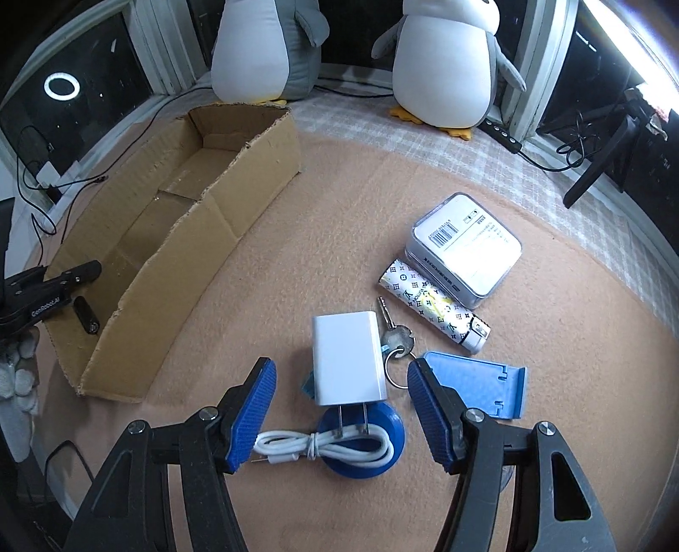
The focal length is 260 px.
**Question:** Guess how far the spot at pixel x=542, y=401 is from the lens. Roughly is fine.
**Answer:** I'd say 14 cm.

**Question:** Guess how far the spot at pixel x=469, y=397 is from the lens. Roughly is fine.
**Answer:** I'd say 14 cm.

**Question:** Guess how far the spot at pixel x=450, y=438 is from the lens. Roughly is fine.
**Answer:** I'd say 7 cm.

**Question:** Guess how far the spot at pixel x=199, y=190 is from the lens. Roughly is fine.
**Answer:** I'd say 22 cm.

**Question:** Guess how far the spot at pixel x=551, y=347 is from the lens. Roughly is fine.
**Answer:** I'd say 15 cm.

**Question:** Guess how far the spot at pixel x=534, y=248 is from the lens. Roughly is fine.
**Answer:** I'd say 19 cm.

**Question:** What depth would a depth sensor at the camera report for the spot at pixel x=254, y=322? Roughly is fine.
**Answer:** Somewhere near 17 cm.

**Question:** If you measured straight from the spot at pixel x=254, y=322 to the spot at pixel x=450, y=438 with a ruler, what would you get? Roughly is fine.
**Answer:** ~14 cm

